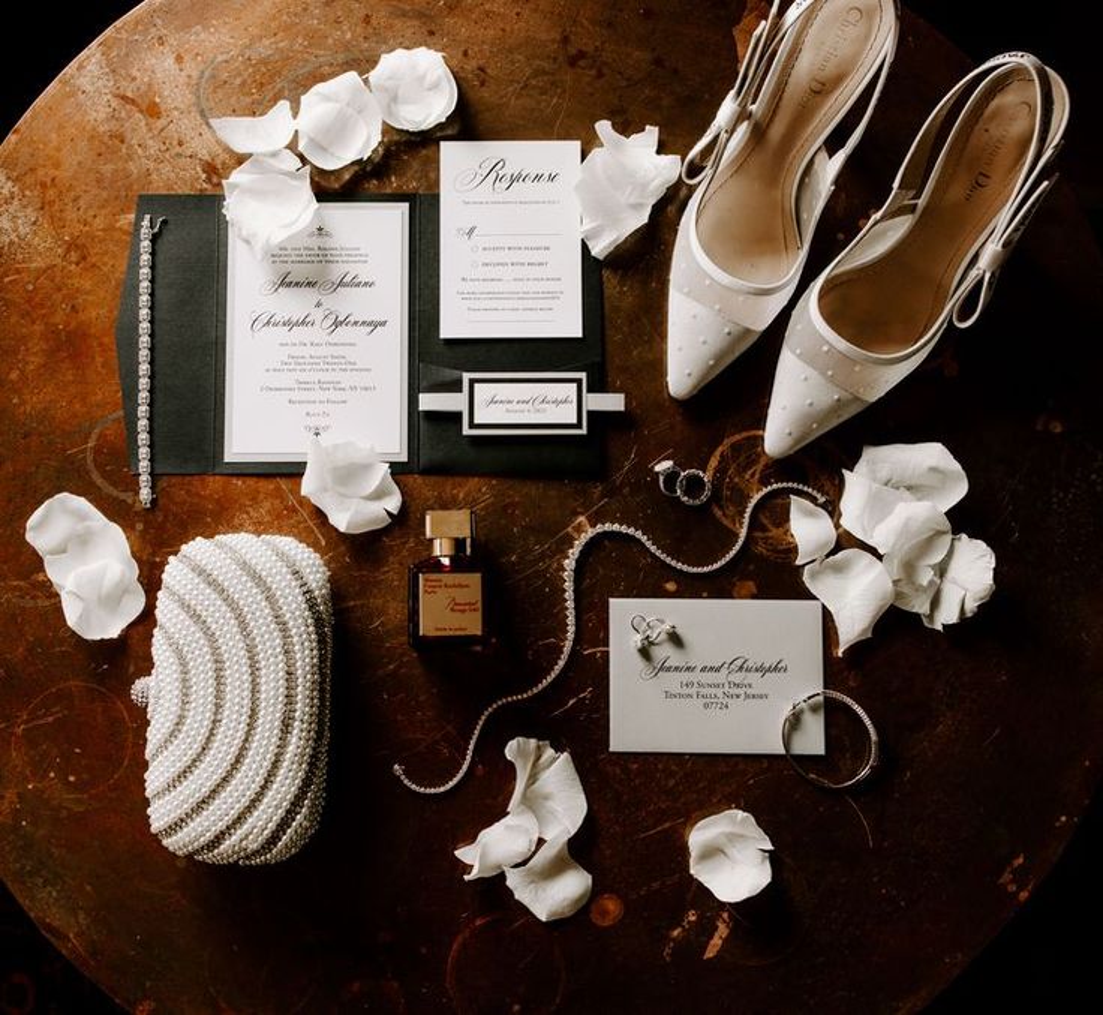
The real-world width of the pearl beaded clutch purse seen at (239, 699) is close to 0.119 m.
The longest side of the white high heel shoe seen at (920, 248) is approximately 0.302 m.
Looking through the camera, the pearl beaded clutch purse seen at (239, 699) is about 0.766 m away.
Side to side, the width of the white high heel shoe seen at (920, 248) is about 0.089 m.
In camera coordinates, the white high heel shoe seen at (920, 248) has a depth of 0.835 m.
